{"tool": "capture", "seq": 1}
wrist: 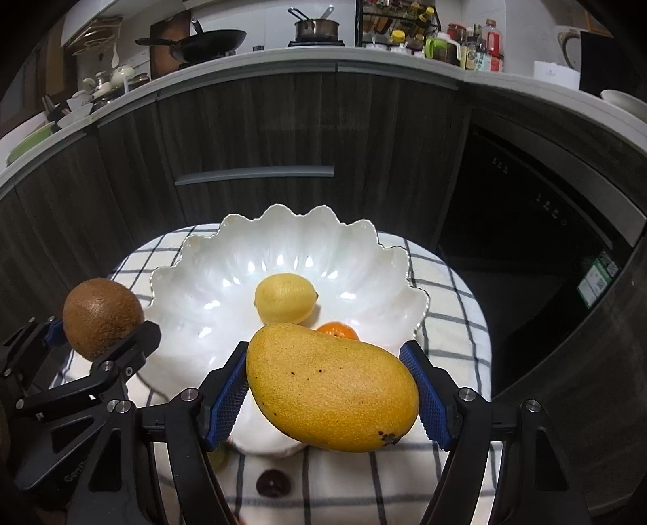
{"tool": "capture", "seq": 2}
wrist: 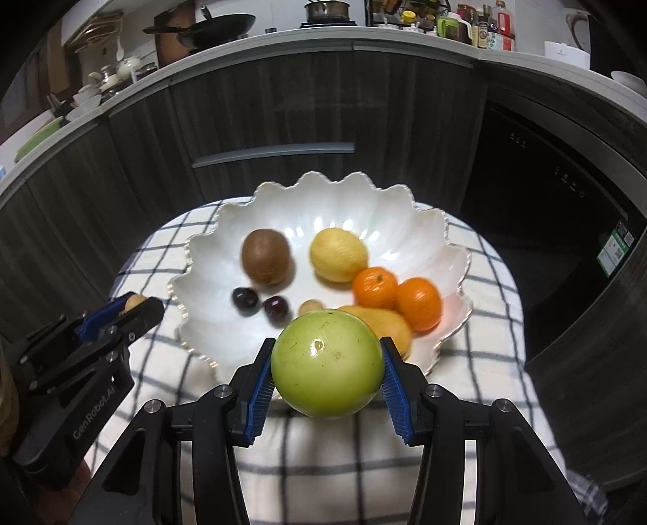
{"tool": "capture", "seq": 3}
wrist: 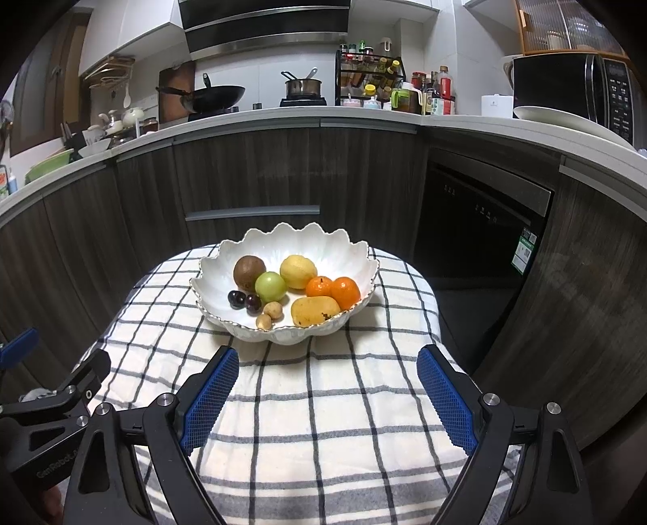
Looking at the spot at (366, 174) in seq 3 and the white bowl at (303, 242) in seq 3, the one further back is the spot at (366, 174) in seq 3.
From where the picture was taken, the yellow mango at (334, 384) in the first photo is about 3.2 in away.
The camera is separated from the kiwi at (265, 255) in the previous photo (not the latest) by 9.6 in.
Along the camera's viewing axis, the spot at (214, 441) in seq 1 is 2.3 in out.
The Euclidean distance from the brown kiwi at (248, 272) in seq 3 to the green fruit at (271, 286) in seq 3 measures 2.0 in.
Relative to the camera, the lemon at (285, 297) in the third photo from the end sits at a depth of 9.2 in.
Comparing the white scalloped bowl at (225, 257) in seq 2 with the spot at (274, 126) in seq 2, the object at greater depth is the spot at (274, 126) in seq 2.
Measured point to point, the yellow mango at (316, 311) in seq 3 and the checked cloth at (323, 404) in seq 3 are 4.6 in apart.
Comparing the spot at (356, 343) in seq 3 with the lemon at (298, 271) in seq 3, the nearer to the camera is the spot at (356, 343) in seq 3.
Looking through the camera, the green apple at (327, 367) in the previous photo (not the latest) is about 3.2 in away.
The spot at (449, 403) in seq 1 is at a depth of 2.6 in.
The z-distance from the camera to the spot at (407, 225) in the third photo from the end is 34.2 in.
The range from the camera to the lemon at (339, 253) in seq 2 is 9.3 in.
